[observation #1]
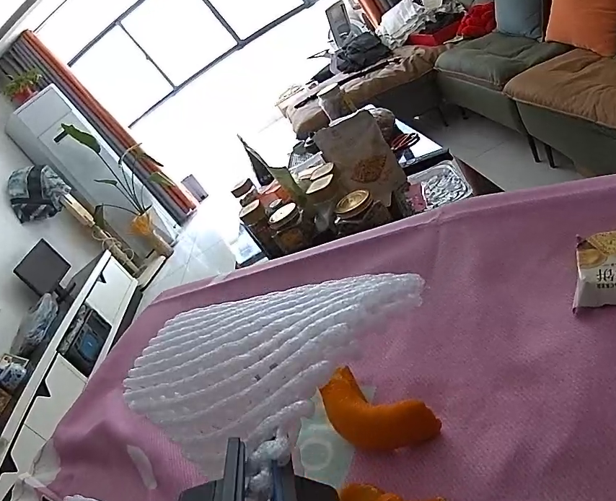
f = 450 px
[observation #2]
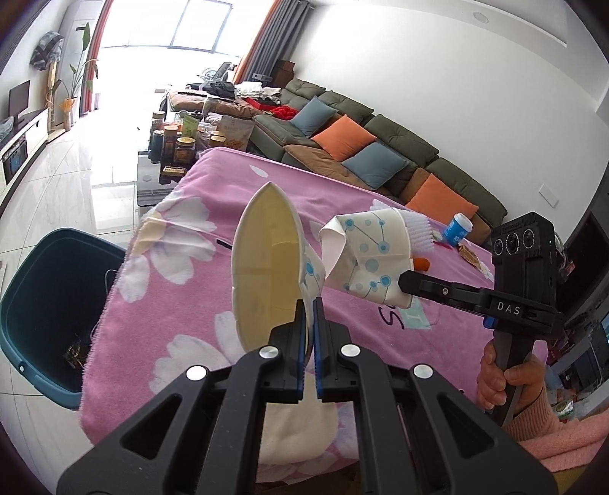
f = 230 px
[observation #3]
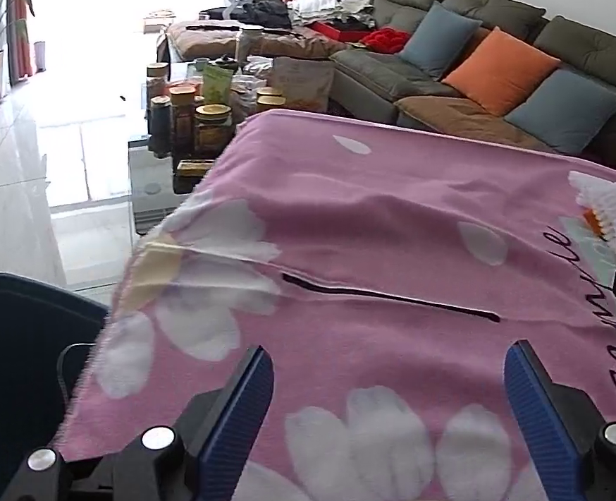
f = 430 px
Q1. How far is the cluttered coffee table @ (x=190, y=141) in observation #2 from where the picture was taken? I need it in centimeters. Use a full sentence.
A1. As far as I can tell, the cluttered coffee table @ (x=190, y=141) in observation #2 is 82 cm from the camera.

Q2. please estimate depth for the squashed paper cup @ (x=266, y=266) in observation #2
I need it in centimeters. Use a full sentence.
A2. The depth of the squashed paper cup @ (x=266, y=266) in observation #2 is 12 cm.

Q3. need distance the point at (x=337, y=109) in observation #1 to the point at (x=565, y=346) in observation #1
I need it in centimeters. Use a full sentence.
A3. Going straight from the point at (x=337, y=109) in observation #1 to the point at (x=565, y=346) in observation #1 covers 159 cm.

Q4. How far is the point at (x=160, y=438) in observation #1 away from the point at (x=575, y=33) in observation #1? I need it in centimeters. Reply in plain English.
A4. Straight-line distance, the point at (x=160, y=438) in observation #1 to the point at (x=575, y=33) in observation #1: 165 cm.

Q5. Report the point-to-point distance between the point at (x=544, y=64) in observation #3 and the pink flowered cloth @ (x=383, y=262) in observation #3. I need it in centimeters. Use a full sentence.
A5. From the point at (x=544, y=64) in observation #3 to the pink flowered cloth @ (x=383, y=262) in observation #3 it is 167 cm.

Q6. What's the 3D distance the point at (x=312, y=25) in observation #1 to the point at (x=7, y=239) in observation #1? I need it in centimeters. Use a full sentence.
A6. As the crow flies, the point at (x=312, y=25) in observation #1 to the point at (x=7, y=239) in observation #1 is 344 cm.

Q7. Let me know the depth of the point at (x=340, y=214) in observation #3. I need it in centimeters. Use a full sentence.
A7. The point at (x=340, y=214) in observation #3 is at a depth of 26 cm.

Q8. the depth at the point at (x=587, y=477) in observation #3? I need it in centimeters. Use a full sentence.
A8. From the lens, the point at (x=587, y=477) in observation #3 is about 6 cm away.

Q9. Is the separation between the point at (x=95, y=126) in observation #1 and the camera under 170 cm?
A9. No.

